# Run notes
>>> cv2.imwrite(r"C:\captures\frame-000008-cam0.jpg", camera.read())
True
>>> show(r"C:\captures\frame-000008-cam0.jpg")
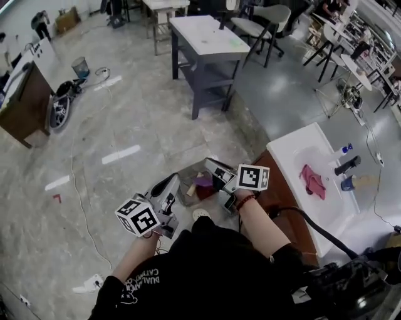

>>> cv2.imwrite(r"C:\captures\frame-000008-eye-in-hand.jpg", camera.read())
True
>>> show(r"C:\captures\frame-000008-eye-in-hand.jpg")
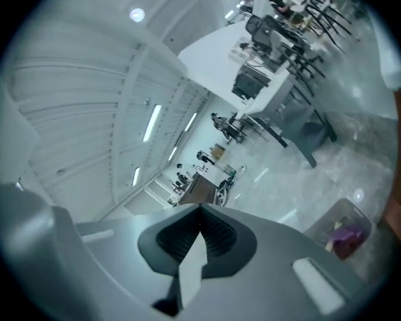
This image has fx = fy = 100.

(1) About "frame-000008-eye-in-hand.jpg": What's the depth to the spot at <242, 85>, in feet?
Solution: 6.0 feet.
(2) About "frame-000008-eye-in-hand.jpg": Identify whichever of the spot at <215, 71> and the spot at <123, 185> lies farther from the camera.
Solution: The spot at <123, 185>.
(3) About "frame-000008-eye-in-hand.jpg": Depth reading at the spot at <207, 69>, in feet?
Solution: 7.9 feet.
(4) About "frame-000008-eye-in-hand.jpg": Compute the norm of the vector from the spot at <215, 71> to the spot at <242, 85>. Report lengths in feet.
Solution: 4.2 feet.
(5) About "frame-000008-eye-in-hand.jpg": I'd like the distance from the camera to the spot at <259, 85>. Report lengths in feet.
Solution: 5.3 feet.
